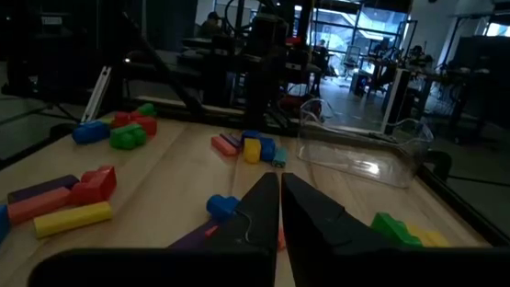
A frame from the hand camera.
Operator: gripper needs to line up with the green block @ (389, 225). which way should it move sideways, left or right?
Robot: Right.
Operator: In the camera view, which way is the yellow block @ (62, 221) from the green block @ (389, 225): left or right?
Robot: Left.
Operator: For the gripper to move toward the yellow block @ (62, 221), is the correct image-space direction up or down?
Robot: Down.
